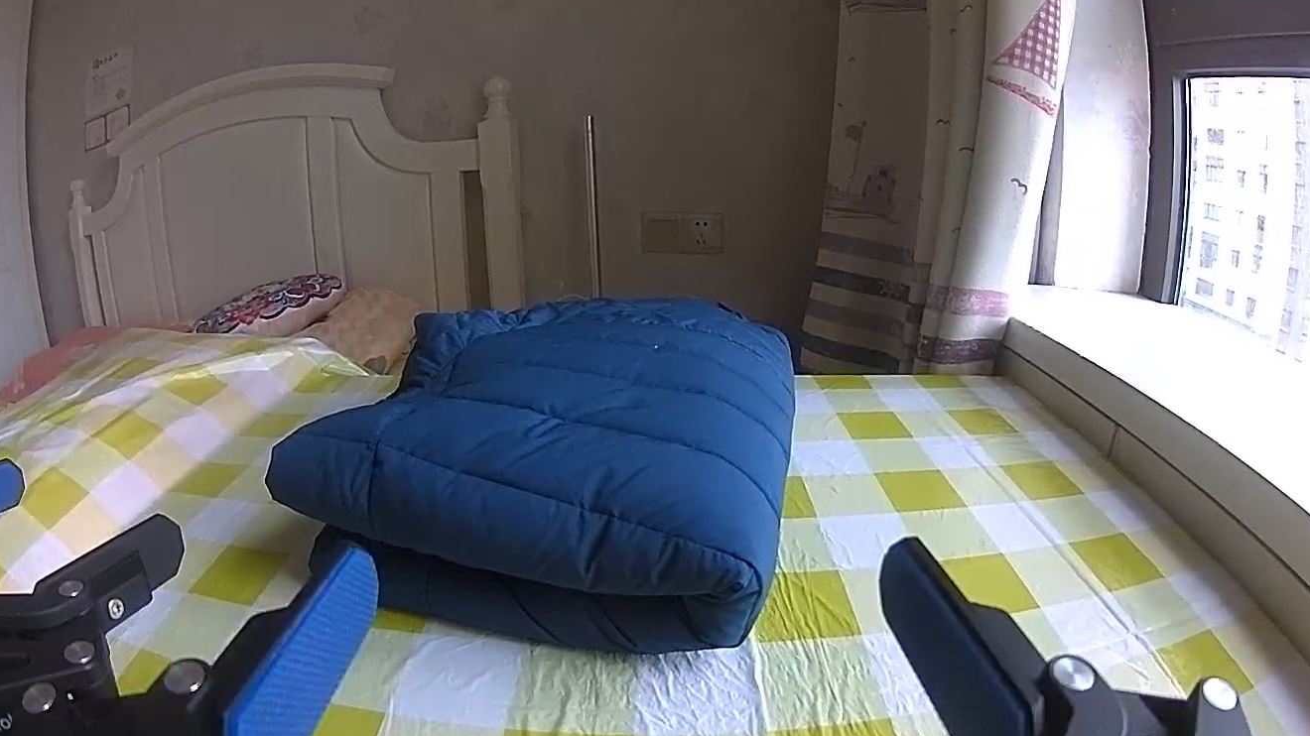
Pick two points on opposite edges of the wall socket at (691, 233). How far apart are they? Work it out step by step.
Physical size: about 16.5 cm
Edge pixels: (640, 233), (723, 233)
Size in pixels = 723 - 640 = 83 px
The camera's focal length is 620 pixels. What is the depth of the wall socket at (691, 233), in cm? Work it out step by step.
Distance = focal length * physical size / size in pixels = 620 * 16.5 / 83 = 123.3 cm
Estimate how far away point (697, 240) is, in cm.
119.6
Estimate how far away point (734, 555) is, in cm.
21.9
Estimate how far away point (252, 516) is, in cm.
34.3
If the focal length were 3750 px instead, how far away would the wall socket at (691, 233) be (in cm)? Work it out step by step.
Distance = focal length * physical size / size in pixels = 3750 * 16.5 / 83 = 745.5 cm
